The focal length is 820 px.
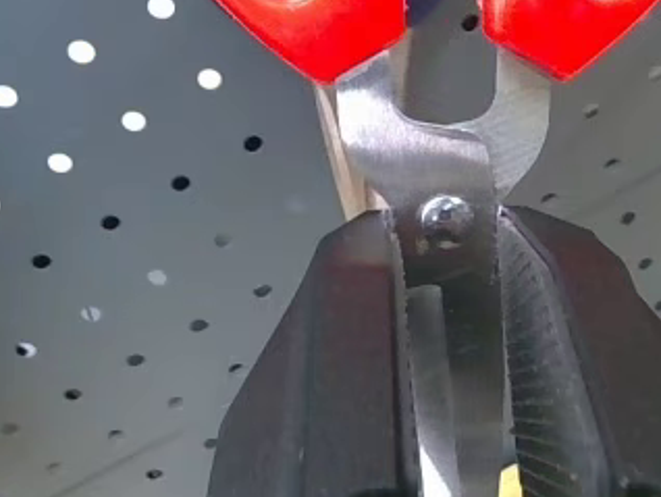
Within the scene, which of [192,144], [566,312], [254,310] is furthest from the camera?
[254,310]

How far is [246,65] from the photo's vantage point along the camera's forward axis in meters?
0.210

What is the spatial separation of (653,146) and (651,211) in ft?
0.085

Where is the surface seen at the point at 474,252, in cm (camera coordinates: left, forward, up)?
(-1.7, 9.9, 0.0)

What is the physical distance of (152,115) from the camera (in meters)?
0.215

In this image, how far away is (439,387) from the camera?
10.4cm

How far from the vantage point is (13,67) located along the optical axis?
20.1 cm

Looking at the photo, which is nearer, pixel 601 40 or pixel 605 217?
pixel 601 40

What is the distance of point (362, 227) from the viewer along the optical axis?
3.71 inches

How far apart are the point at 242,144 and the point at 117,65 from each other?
3.9 centimetres

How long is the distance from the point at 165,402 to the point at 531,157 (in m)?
0.212

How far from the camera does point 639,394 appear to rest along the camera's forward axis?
0.066m

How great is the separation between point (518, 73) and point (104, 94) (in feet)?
0.466

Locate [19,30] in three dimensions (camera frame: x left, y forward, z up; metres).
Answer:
(0.074, 0.196, 0.052)

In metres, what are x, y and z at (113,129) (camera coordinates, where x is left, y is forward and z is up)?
(0.056, 0.216, 0.031)

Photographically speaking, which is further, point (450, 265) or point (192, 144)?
point (192, 144)

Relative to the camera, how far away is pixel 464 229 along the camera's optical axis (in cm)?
9.8

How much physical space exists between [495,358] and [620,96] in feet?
0.552

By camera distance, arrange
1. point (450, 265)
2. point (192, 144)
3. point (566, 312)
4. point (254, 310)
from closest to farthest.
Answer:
point (566, 312) < point (450, 265) < point (192, 144) < point (254, 310)

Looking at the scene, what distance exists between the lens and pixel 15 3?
19.2cm

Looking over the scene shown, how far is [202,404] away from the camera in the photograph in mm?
287

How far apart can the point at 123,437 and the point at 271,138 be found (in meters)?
0.127
